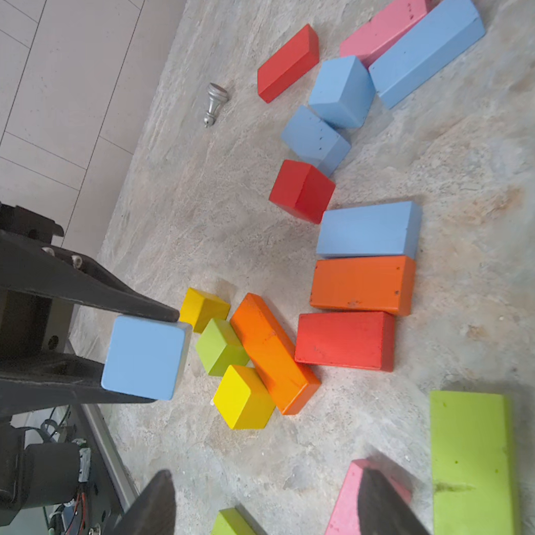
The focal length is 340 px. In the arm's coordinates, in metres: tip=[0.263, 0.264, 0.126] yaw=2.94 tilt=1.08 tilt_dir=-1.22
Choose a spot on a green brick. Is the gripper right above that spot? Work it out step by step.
Green brick: pixel (474, 468)
Where the gripper would land: (432, 466)
Gap right in the image ≈ 0.022 m
Gap up in the image ≈ 0.001 m
Image right, in the arm's axes = (cos(yaw), sin(yaw)) = (cos(2.94), sin(2.94)) = (-0.980, 0.200)
Image up, in the arm's axes = (-sin(yaw), cos(yaw)) = (-0.200, -0.980)
Move = gap right · image right + gap up · image up = 0.022 · (-0.980, 0.200) + 0.001 · (-0.200, -0.980) = (-0.022, 0.003) m
Goal = tip + move = (0.263, 0.264) + (-0.022, 0.003) = (0.241, 0.267) m
Length of the move = √((-0.022)² + 0.003²) = 0.022 m
Lined up (within 0.02 m)? 0.022 ≥ 0.02, so no
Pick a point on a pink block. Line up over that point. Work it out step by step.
Pink block: pixel (402, 14)
Where the gripper would land: (432, 466)
Gap right in the image ≈ 0.032 m, ignoring height (the point only appears left of the landing spot because of the viewpoint)
Gap up in the image ≈ 0.254 m
Image right, in the arm's axes = (cos(yaw), sin(yaw)) = (cos(2.94), sin(2.94)) = (-0.980, 0.200)
Image up, in the arm's axes = (-sin(yaw), cos(yaw)) = (-0.200, -0.980)
Move = gap right · image right + gap up · image up = 0.032 · (-0.980, 0.200) + 0.254 · (-0.200, -0.980) = (-0.082, -0.243) m
Goal = tip + move = (0.263, 0.264) + (-0.082, -0.243) = (0.181, 0.021) m
Length of the move = √((-0.082)² + (-0.243)²) = 0.256 m
Lined up before the move (within 0.02 m)? 0.256 ≥ 0.02, so no
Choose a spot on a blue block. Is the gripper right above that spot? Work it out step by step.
Blue block: pixel (450, 29)
Where the gripper would land: (432, 466)
Gap right in the image ≈ 0.056 m
Gap up in the image ≈ 0.218 m
Image right, in the arm's axes = (cos(yaw), sin(yaw)) = (cos(2.94), sin(2.94)) = (-0.980, 0.200)
Image up, in the arm's axes = (-sin(yaw), cos(yaw)) = (-0.200, -0.980)
Move = gap right · image right + gap up · image up = 0.056 · (-0.980, 0.200) + 0.218 · (-0.200, -0.980) = (-0.098, -0.202) m
Goal = tip + move = (0.263, 0.264) + (-0.098, -0.202) = (0.165, 0.062) m
Length of the move = √((-0.098)² + (-0.202)²) = 0.225 m
Lined up (within 0.02 m)? 0.225 ≥ 0.02, so no
